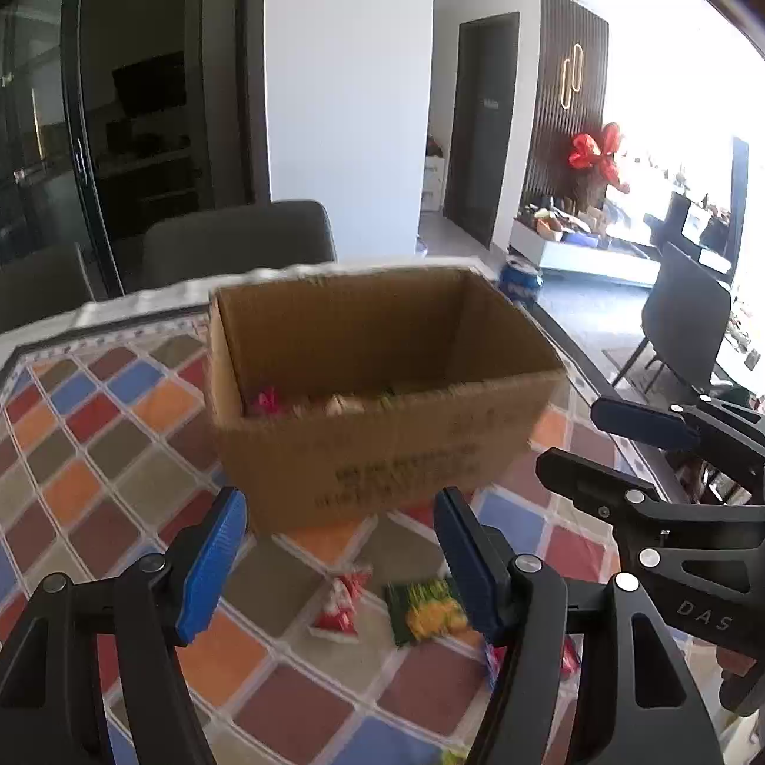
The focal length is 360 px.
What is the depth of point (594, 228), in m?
1.88
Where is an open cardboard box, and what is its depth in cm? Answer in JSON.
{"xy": [403, 469], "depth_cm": 24.1}
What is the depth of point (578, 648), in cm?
19.7
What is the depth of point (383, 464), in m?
0.23
